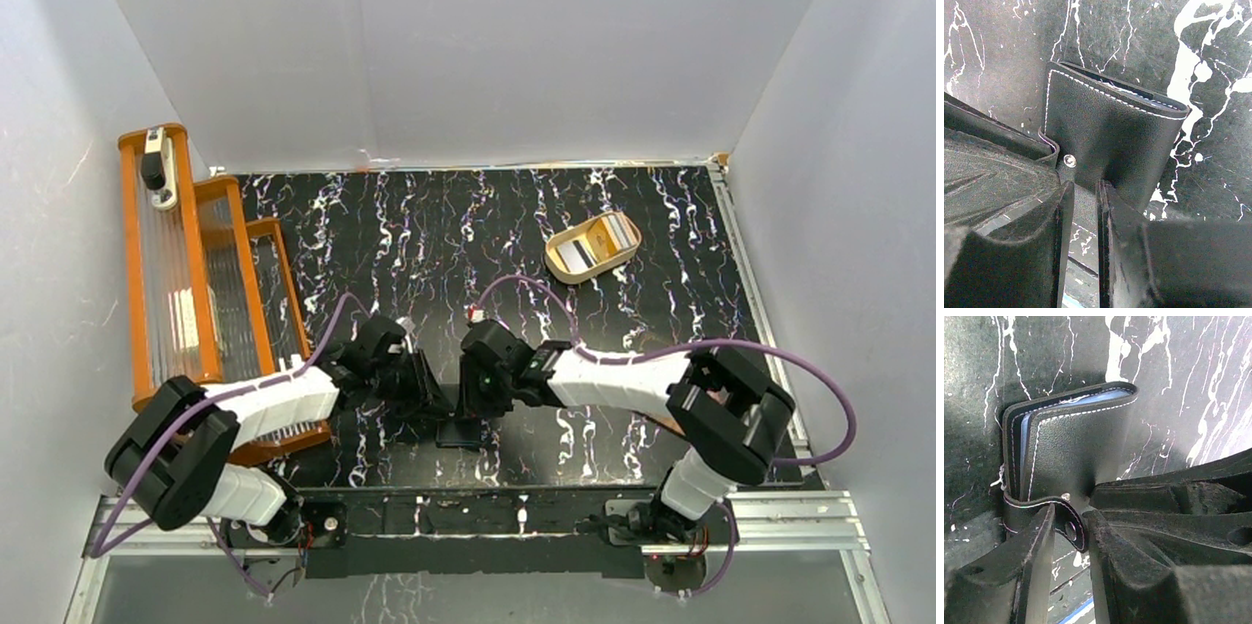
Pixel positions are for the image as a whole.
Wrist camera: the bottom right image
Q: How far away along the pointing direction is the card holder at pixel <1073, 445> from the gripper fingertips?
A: ~0.025 meters
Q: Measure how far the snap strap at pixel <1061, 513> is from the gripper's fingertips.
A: ~0.005 meters
